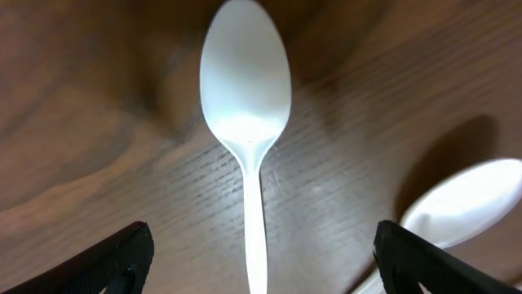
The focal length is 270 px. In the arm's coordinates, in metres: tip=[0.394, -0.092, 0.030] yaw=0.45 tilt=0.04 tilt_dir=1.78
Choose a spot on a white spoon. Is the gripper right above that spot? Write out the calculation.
White spoon: at (245, 86)
Going straight down, the gripper lands at: (258, 187)
Gap right in the image ≈ -0.005 m
Gap up in the image ≈ 0.049 m
Image right, in the arm's axes = (cos(yaw), sin(yaw)) = (cos(0.45), sin(0.45)) = (0.900, 0.435)
Image up, in the arm's axes = (-sin(yaw), cos(yaw)) = (-0.435, 0.900)
Move = gap right * image right + gap up * image up = -0.005 * (0.900, 0.435) + 0.049 * (-0.435, 0.900) = (-0.026, 0.042) m
Goal = tip + move = (0.394, -0.092) + (-0.026, 0.042) = (0.368, -0.050) m
Length of the move = sqrt((-0.026)^2 + 0.042^2) = 0.049 m
Lined up (within 0.02 m)? 0.049 >= 0.02, so no
